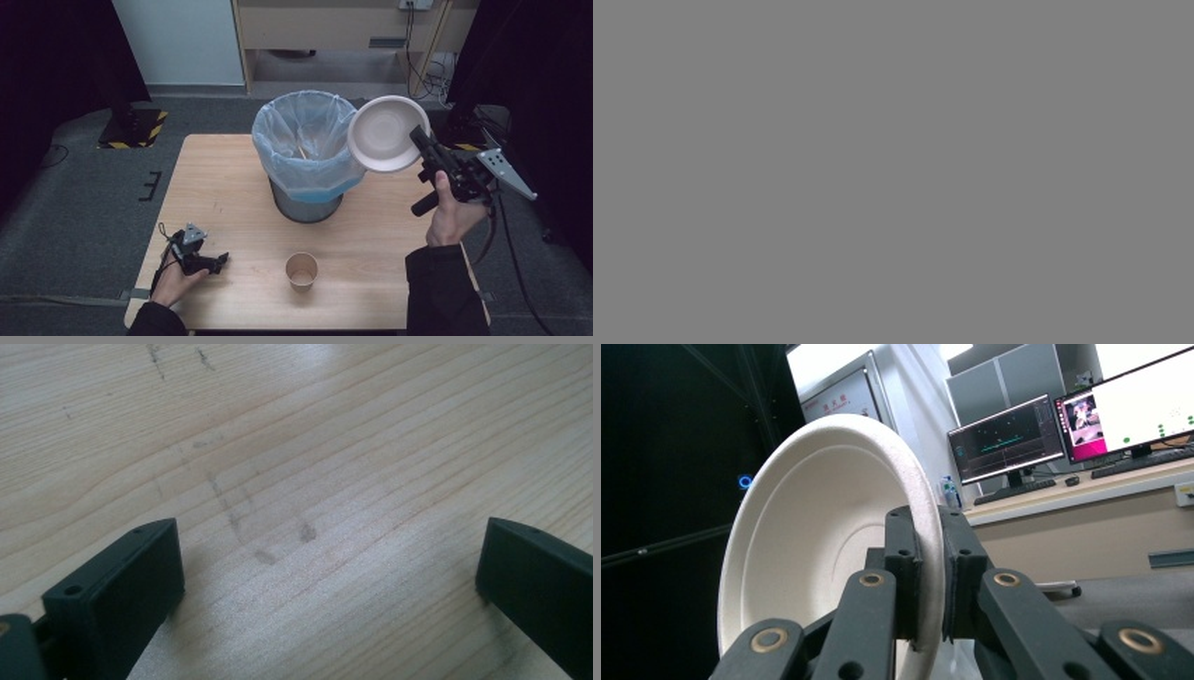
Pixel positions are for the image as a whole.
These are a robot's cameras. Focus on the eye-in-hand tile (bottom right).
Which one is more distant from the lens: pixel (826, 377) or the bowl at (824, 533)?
pixel (826, 377)
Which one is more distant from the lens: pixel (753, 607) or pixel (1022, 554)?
pixel (1022, 554)
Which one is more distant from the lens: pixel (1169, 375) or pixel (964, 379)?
pixel (964, 379)
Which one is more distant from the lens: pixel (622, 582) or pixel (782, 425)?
pixel (782, 425)
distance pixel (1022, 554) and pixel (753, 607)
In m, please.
1.5 meters
